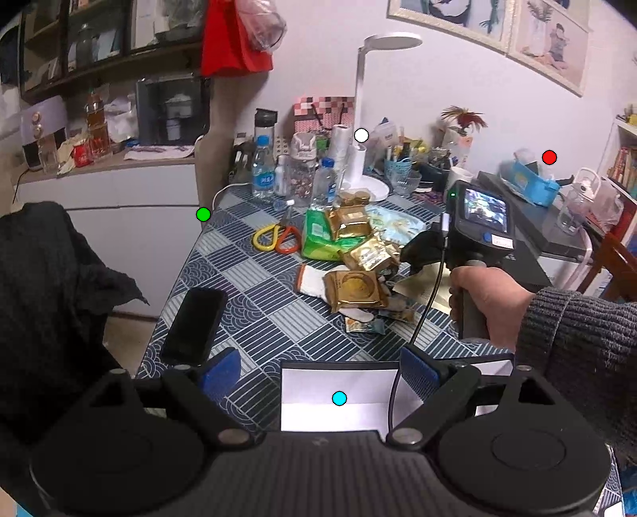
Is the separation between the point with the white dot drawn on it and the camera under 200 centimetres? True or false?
true
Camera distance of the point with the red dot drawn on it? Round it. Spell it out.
one hundred four centimetres
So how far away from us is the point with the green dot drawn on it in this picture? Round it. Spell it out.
eighty-eight centimetres
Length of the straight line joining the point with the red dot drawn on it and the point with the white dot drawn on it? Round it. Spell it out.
ninety-eight centimetres
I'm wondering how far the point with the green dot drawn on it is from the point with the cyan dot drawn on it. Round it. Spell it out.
seventy-four centimetres
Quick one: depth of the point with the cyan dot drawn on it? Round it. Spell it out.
thirty-seven centimetres
